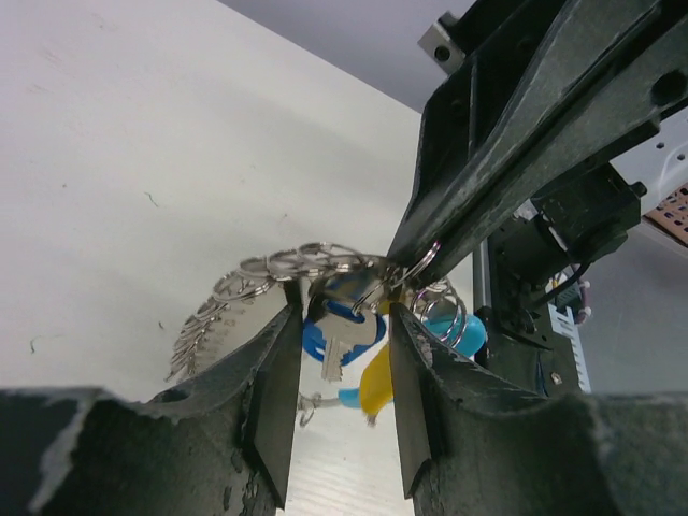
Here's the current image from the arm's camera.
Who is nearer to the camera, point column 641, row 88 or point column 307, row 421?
point column 641, row 88
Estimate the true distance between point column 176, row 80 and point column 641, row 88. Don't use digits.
forty-three centimetres
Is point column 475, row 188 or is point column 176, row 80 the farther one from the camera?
point column 176, row 80
